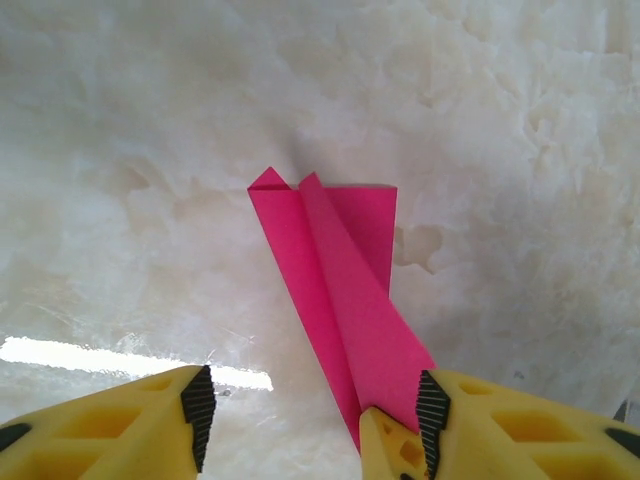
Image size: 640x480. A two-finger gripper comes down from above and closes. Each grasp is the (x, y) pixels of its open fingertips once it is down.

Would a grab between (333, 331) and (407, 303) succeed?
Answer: Yes

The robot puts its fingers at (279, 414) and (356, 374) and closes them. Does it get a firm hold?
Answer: No

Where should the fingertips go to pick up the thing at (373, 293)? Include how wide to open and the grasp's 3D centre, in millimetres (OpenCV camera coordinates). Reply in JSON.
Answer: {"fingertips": [[332, 331], [405, 298]], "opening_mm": 40, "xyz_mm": [26, 32, 181]}

